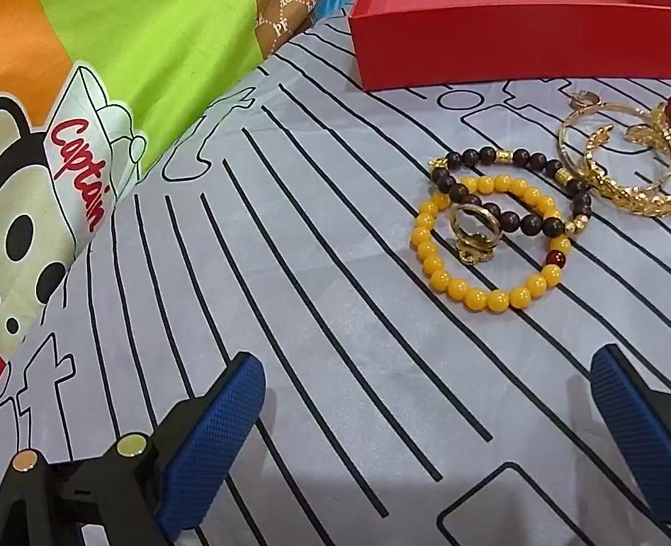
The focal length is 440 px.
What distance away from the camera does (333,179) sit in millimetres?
199

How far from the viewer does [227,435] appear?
102 millimetres

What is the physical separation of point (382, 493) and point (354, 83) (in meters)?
0.229

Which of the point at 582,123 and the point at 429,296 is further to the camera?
the point at 582,123

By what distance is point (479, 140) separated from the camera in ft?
0.634

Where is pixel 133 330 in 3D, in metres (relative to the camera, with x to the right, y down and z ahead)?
(-0.088, 0.026, 0.173)

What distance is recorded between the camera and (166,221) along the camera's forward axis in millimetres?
212

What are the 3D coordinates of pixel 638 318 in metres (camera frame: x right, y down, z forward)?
(0.100, 0.018, 0.121)

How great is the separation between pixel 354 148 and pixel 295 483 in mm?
154

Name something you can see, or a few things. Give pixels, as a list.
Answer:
- yellow bead bracelet [482,296]
- gold ring [472,236]
- colourful cartoon quilt [35,16]
- dark bead bracelet [516,157]

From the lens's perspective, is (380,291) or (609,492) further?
(380,291)

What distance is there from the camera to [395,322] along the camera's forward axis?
0.148 meters

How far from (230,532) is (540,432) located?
0.098m

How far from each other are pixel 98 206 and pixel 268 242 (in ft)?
0.477

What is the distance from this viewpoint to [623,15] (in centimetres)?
16.7

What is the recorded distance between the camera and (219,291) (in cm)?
17.5

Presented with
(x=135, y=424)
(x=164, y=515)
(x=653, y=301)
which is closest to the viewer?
(x=164, y=515)

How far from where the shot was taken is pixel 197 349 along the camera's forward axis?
0.161 metres
